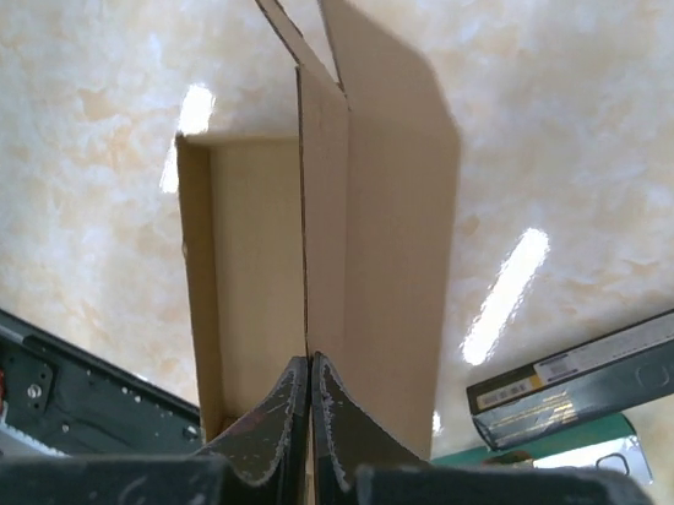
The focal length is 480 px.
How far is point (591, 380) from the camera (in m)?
0.368
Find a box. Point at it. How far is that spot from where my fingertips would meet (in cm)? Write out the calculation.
Where the fingertips would meet: pixel (311, 363), depth ≈ 14.9 cm
Box: pixel (648, 360), depth ≈ 35.6 cm
Forward = object depth - fingertip depth = 35.6 - 14.9 = 20.7 cm
Right of the fingertips ≈ 24.7 cm
Down from the fingertips ≈ 2.7 cm
Distance = √(forward² + right² + down²) = √(20.7² + 24.7² + 2.7²) = 32.3 cm
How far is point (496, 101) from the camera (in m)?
0.371
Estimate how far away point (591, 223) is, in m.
0.382
